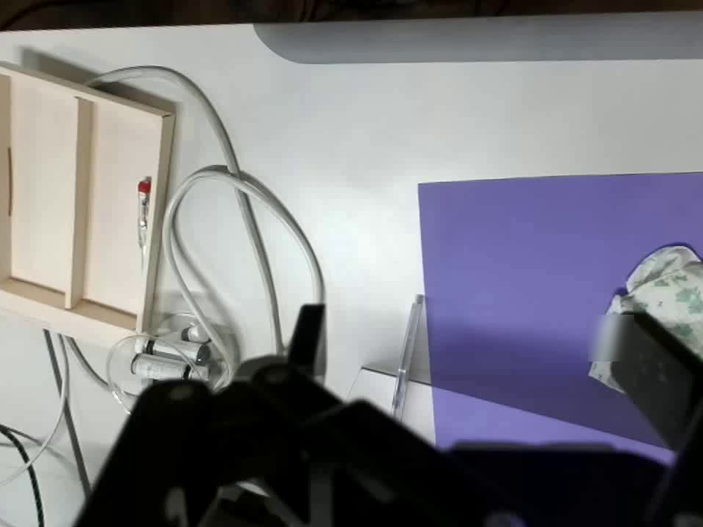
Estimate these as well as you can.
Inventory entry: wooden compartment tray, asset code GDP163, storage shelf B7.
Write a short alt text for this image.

A robot gripper over a white table with a wooden tray, looped cables and a purple sheet.

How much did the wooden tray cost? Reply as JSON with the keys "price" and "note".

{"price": null, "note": "The photo doesn't show what the tray cost."}

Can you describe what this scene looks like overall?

A white tabletop is seen from above, with a light wooden compartment tray on the left and grey cables looping across the surface. A purple sheet lies on the right with a patterned cloth item on it. Dark gripper parts cover much of the bottom of the view.

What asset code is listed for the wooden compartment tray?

GDP163

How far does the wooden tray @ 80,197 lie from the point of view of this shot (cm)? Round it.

60 cm

